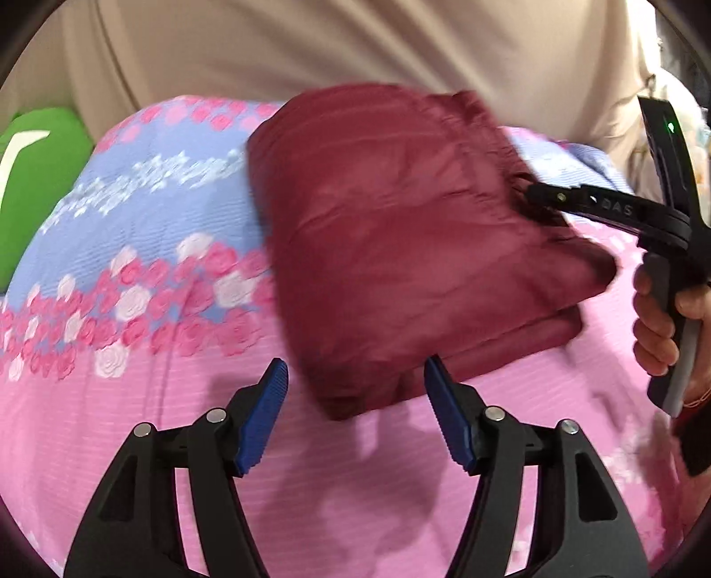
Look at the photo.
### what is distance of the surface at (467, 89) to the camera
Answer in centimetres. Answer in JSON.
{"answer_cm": 36.2}

